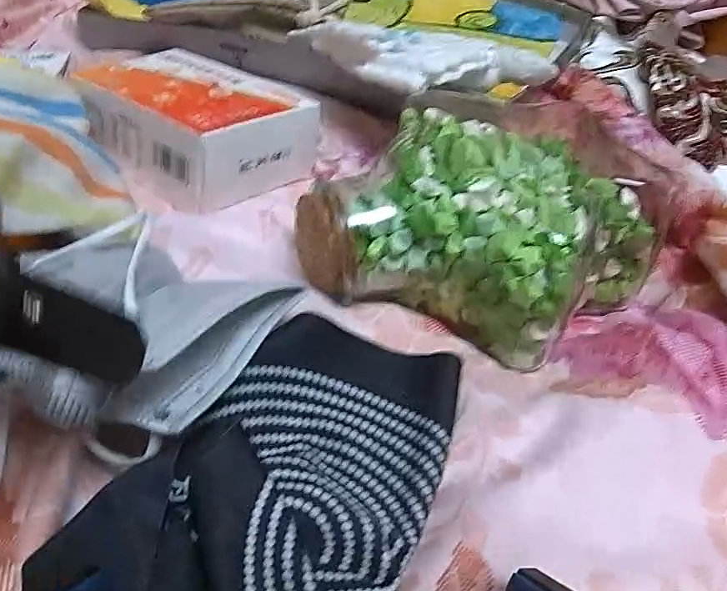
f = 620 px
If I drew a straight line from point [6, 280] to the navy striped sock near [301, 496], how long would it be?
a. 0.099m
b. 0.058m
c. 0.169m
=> a.
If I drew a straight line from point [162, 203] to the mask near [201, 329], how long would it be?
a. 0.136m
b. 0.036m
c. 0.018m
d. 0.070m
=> a.
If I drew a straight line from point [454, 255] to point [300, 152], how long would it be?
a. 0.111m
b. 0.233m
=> a.
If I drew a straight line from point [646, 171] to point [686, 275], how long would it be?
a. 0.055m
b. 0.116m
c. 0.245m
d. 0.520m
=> a.
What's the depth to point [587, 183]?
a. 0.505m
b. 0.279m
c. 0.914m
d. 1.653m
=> b.
